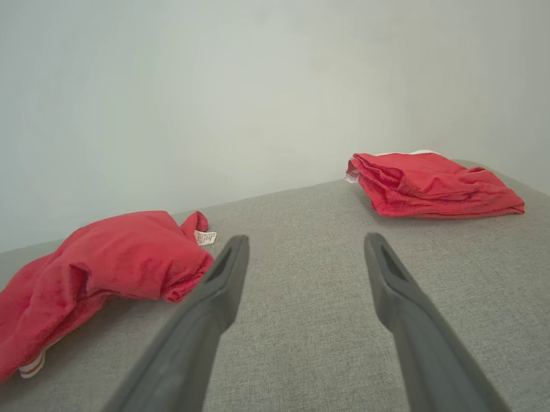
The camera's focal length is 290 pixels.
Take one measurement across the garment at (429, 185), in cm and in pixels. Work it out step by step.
Actual size ~ 16.3 cm
Edges: (361, 185), (505, 185)
Size in the image = 505 - 361 = 144 px
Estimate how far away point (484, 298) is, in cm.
22.8
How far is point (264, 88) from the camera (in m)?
0.559
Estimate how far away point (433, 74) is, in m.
0.581
